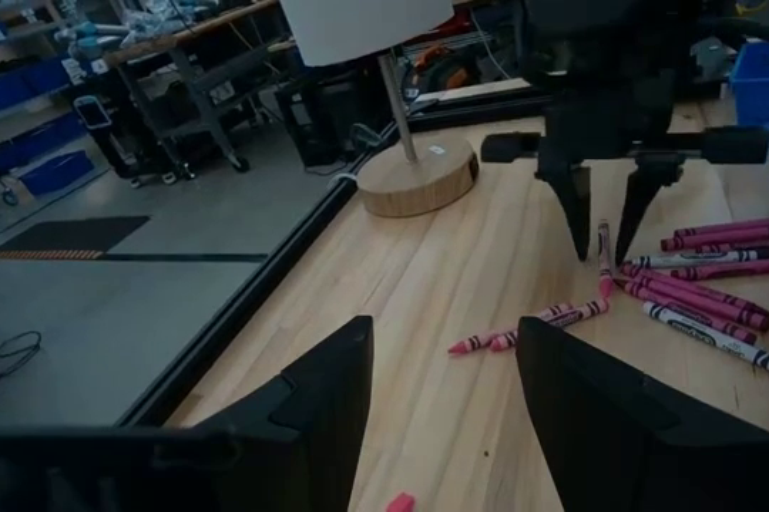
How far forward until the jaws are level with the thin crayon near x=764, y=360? The thin crayon near x=764, y=360 lies ahead of the gripper tips, along the gripper axis, by 12 cm.
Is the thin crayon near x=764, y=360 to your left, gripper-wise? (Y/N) N
